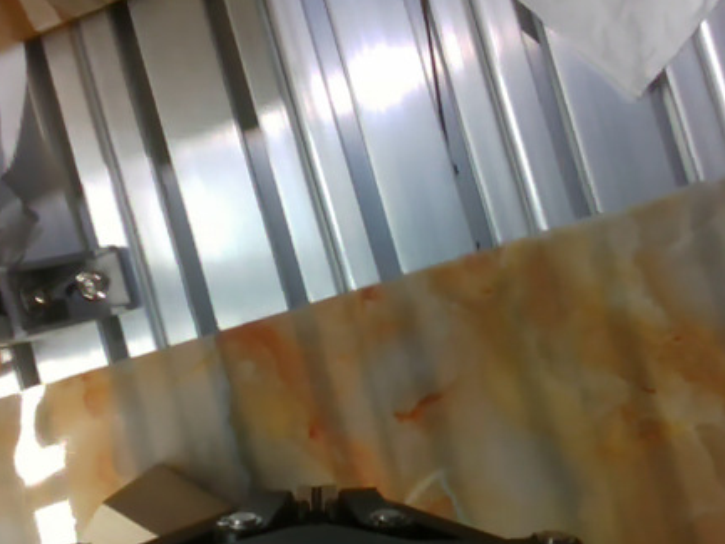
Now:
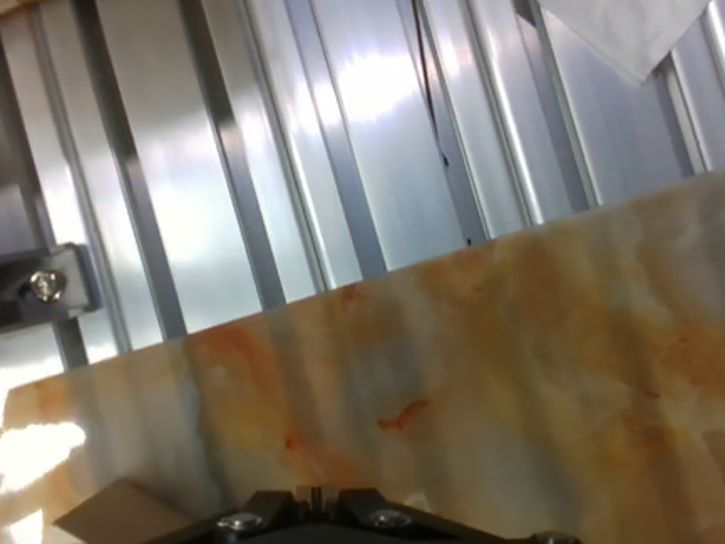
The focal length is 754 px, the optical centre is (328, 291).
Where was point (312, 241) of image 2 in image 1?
[332, 242]
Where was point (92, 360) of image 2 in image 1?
[133, 354]
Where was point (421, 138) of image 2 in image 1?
[432, 147]
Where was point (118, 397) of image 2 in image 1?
[156, 388]
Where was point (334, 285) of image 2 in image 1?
[353, 285]
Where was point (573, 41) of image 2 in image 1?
[574, 57]
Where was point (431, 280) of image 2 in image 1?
[443, 282]
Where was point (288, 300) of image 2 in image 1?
[311, 300]
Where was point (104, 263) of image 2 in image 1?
[143, 264]
